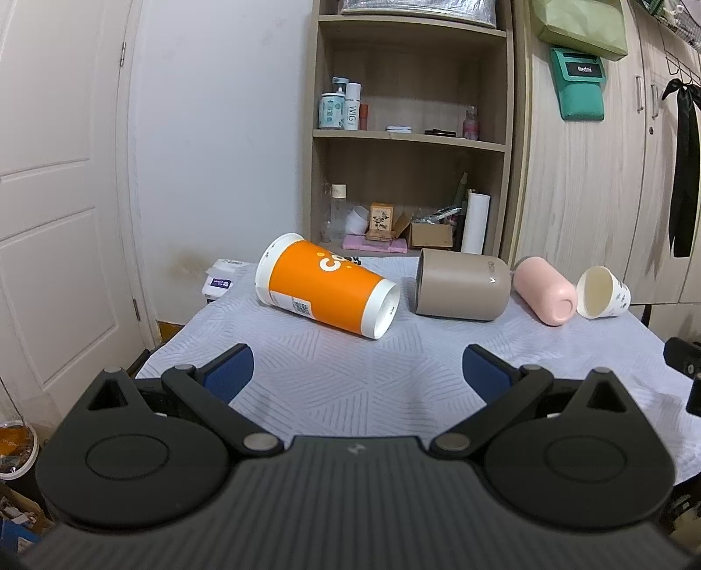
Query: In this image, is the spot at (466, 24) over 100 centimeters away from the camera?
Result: Nope.
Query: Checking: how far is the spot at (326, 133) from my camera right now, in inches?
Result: 29 inches.
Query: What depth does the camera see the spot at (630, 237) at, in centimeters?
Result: 66 centimeters.
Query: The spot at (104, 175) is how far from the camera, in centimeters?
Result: 96 centimeters.
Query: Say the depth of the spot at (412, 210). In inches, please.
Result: 41 inches.
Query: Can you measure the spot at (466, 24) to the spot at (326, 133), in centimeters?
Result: 45 centimeters.
